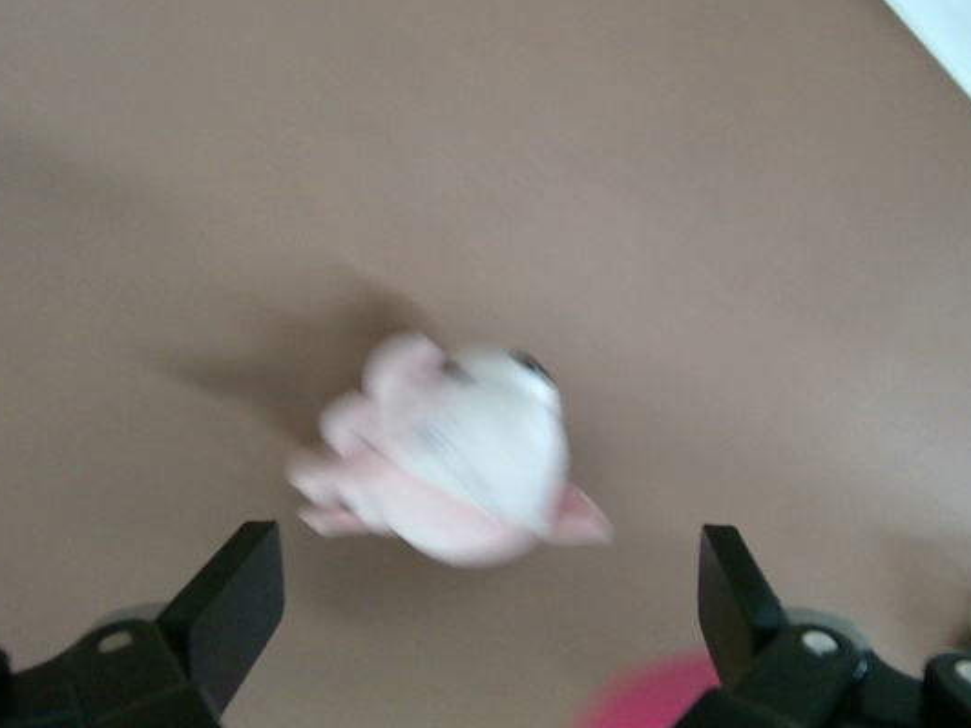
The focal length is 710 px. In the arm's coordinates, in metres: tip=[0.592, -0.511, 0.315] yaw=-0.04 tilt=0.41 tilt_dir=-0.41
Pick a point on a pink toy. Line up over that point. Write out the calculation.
Pink toy: pixel (446, 458)
Going straight down, the gripper lands at: (332, 294)
Error right in the image ≈ 0.030 m
Error up in the image ≈ -0.050 m
Image right, in the arm's axes = (cos(yaw), sin(yaw)) = (cos(-0.04), sin(-0.04)) = (0.999, -0.040)
Image up, in the arm's axes = (-sin(yaw), cos(yaw)) = (0.040, 0.999)
Move = error right × image right + error up × image up = 0.030 × (0.999, -0.040) + (-0.050) × (0.040, 0.999) = (0.028, -0.051) m
New position = tip + move = (0.592, -0.511) + (0.028, -0.051) = (0.620, -0.562) m
Length of the move = √(0.028² + (-0.051)²) = 0.058 m
Lined up already (within 0.02 m)? 0.058 ≥ 0.02, so no
